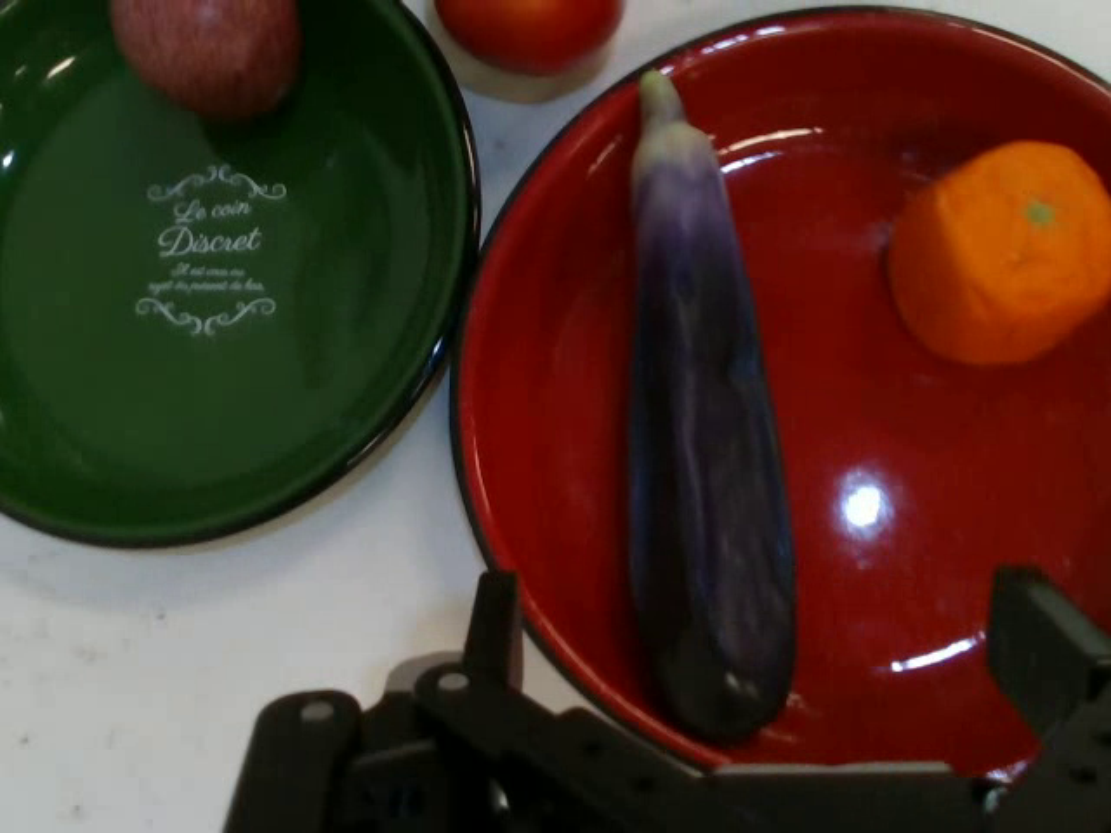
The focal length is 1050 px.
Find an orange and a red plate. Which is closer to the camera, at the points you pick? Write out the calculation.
Orange: pixel (1004, 254), depth ~ 31.1 cm
Red plate: pixel (556, 436), depth ~ 36.4 cm
Comparison: 31.1 < 36.4
Answer: orange
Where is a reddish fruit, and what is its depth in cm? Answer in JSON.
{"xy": [205, 51], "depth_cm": 35.0}
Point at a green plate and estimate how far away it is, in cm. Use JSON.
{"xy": [209, 419], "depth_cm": 38.4}
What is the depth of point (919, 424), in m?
0.351
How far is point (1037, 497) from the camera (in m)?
0.342
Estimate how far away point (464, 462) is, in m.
0.333
